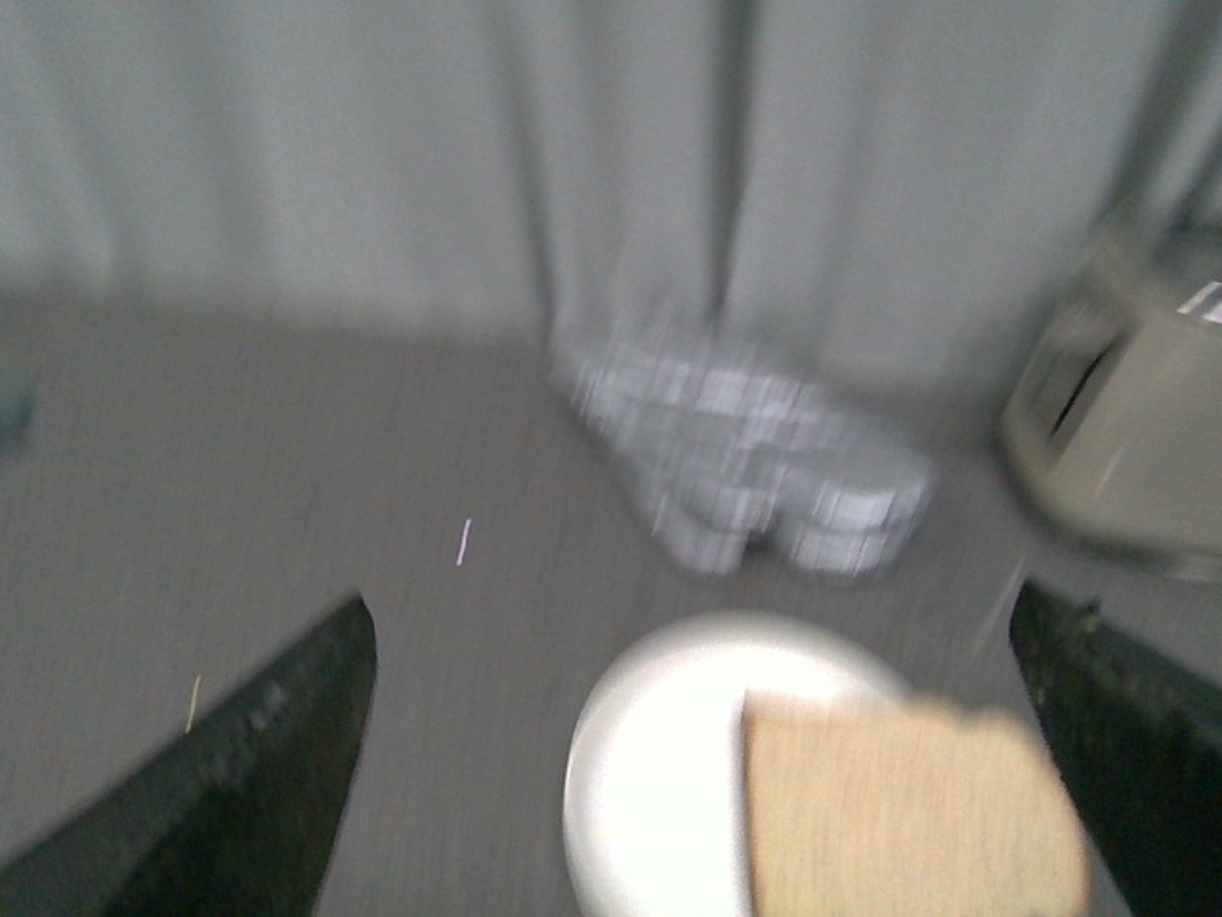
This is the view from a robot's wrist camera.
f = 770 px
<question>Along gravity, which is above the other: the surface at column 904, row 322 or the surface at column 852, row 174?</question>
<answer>surface at column 852, row 174</answer>
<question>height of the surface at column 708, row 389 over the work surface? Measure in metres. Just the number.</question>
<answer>0.033</answer>
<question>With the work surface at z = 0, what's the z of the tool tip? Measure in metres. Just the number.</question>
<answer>0.267</answer>
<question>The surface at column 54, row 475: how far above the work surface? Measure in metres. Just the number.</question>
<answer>0.000</answer>
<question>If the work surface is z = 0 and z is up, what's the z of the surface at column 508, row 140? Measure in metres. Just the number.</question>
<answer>0.160</answer>
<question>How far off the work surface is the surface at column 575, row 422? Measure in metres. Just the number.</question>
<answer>0.000</answer>
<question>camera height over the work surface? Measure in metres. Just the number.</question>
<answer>0.345</answer>
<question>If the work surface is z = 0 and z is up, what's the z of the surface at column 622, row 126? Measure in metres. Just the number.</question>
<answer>0.182</answer>
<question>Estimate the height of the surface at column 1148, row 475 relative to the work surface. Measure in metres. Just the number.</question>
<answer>0.068</answer>
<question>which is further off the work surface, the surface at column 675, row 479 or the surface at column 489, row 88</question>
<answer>surface at column 489, row 88</answer>
